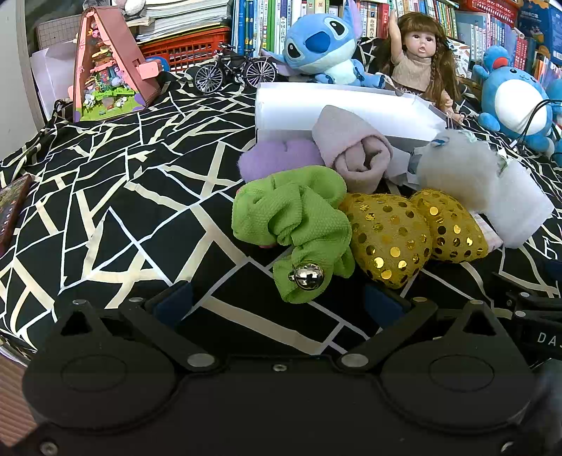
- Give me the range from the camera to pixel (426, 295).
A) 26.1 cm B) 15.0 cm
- B
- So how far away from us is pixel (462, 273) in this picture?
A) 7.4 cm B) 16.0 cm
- B
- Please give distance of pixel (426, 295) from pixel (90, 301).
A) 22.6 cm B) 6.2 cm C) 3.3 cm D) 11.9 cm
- A
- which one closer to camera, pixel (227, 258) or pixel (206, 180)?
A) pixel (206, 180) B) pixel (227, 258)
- B
